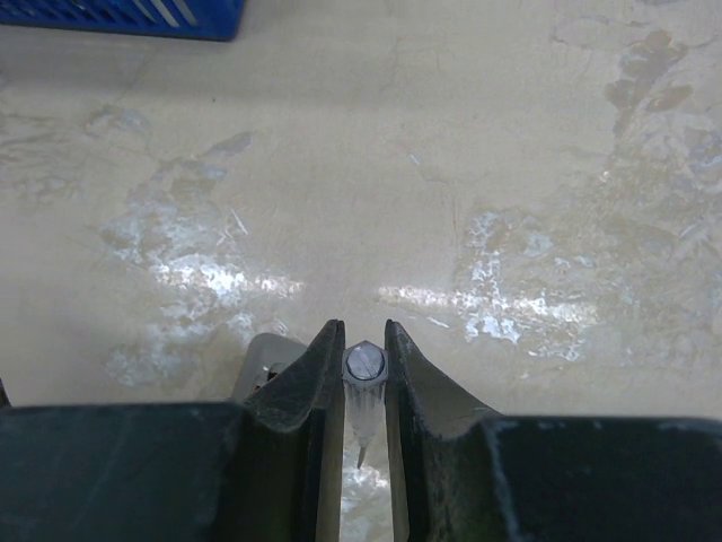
Query: Camera-to-point at (580, 202) range, in cm? No need to be exact.
Result: 25 cm
Query: distance from camera to the point at (141, 95), in cm? No need to be exact.
Result: 30 cm
Query: Along the viewing direction, how far away is the point at (468, 95), in cm? No need to be exact.
Result: 27 cm
Query: Camera distance of the point at (596, 20), in cm? No need to be exact.
Result: 27 cm
Query: I want to know how far the point at (185, 142) is from the camera. (in cm) No need to be exact.
Result: 29 cm
Query: Camera distance of the point at (186, 140), in cm? No need to be exact.
Result: 29 cm
